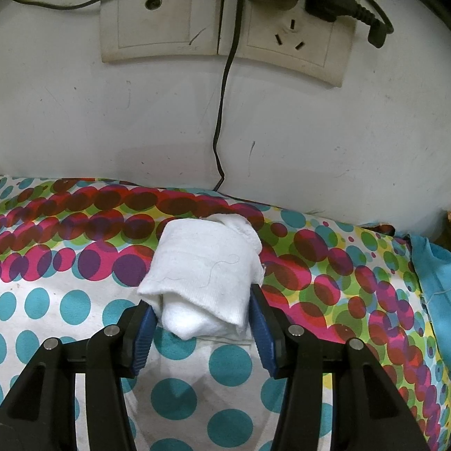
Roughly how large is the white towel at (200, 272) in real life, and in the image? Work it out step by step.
True size ≈ 5.6 cm
Opposite edges: (200, 336), (201, 219)
Size in the image = √((201 - 200)² + (336 - 219)²) = 117 px
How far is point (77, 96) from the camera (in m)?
0.13
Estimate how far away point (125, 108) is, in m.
0.14
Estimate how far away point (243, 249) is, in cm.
10.0
